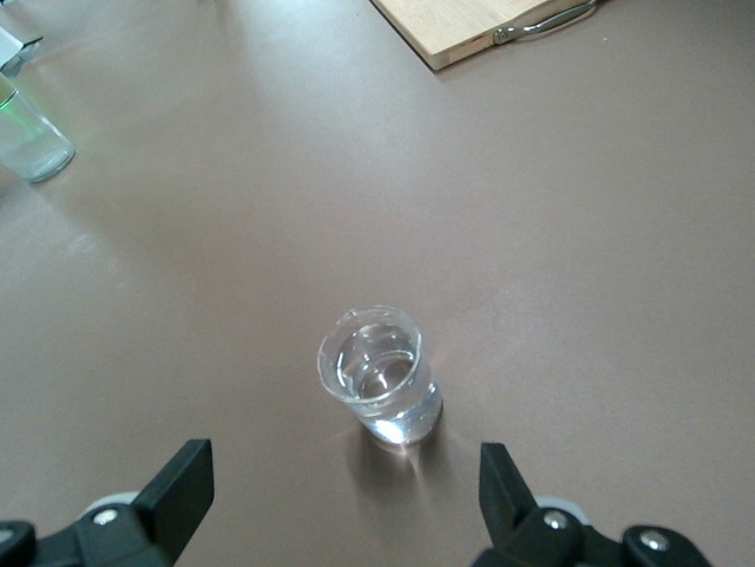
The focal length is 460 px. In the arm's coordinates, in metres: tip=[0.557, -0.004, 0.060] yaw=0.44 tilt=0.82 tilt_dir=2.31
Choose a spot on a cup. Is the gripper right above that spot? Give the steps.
Cup: at (373, 366)
Going straight down, the gripper lands at: (399, 494)
Error right in the picture ≈ -0.013 m
Error up in the picture ≈ 0.069 m
Picture right, in the arm's axes = (cos(yaw), sin(yaw)) = (cos(0.44), sin(0.44)) = (0.905, 0.426)
Picture up, in the arm's axes = (-sin(yaw), cos(yaw)) = (-0.426, 0.905)
Move = error right × picture right + error up × picture up = -0.013 × (0.905, 0.426) + 0.069 × (-0.426, 0.905) = (-0.041, 0.057) m
Goal = tip + move = (0.557, -0.004) + (-0.041, 0.057) = (0.516, 0.053) m
Distance to move = √((-0.041)² + 0.057²) = 0.070 m
Lined up (within 0.02 m)? 0.070 ≥ 0.02, so no
